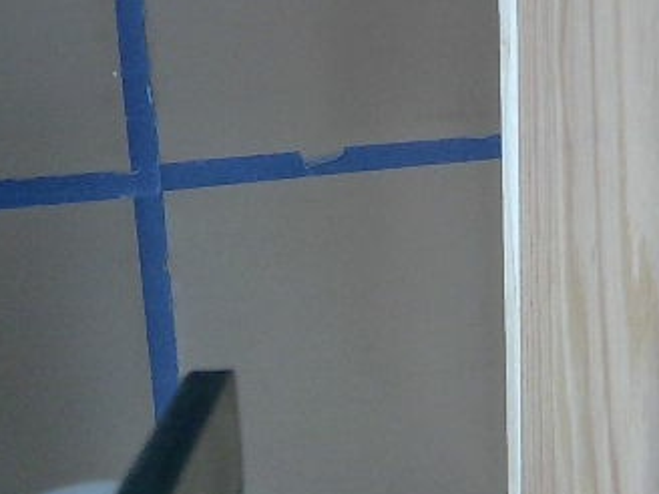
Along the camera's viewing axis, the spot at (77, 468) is 14.1 in out.
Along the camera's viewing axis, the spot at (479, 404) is 15.2 in out.
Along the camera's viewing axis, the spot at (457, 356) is 14.8 in out.
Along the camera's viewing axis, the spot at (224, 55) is 12.9 in out.
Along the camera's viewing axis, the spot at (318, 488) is 15.0 in out.
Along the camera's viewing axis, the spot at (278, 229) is 13.7 in out.
